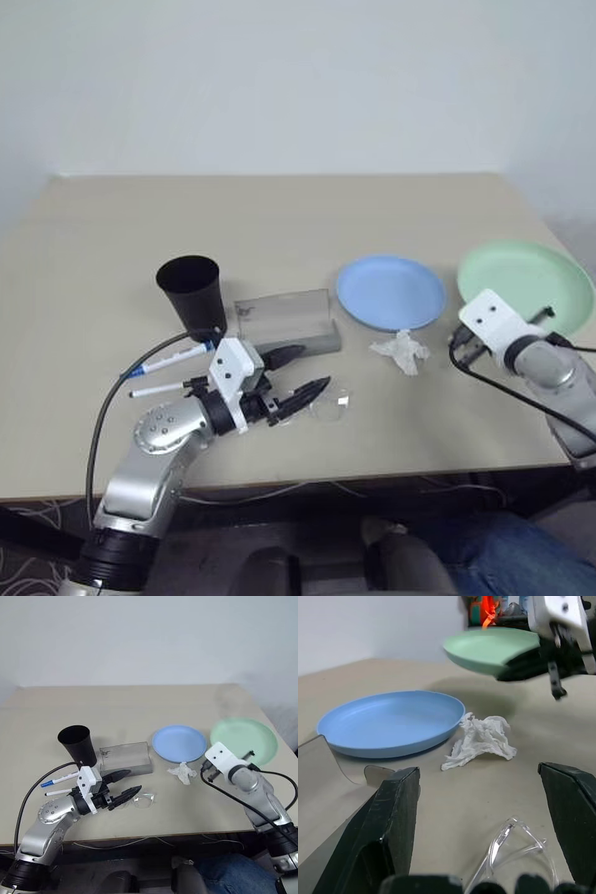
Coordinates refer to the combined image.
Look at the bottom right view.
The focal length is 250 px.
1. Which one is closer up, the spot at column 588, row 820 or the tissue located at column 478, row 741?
the spot at column 588, row 820
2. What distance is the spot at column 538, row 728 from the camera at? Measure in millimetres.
about 329 millimetres
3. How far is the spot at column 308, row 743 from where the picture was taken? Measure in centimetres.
about 22.1 centimetres
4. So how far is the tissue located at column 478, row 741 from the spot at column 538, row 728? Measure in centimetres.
about 10.9 centimetres
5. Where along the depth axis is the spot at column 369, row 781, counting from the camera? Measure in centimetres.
about 22.8 centimetres
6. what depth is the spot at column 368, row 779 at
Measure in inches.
about 8.9 inches
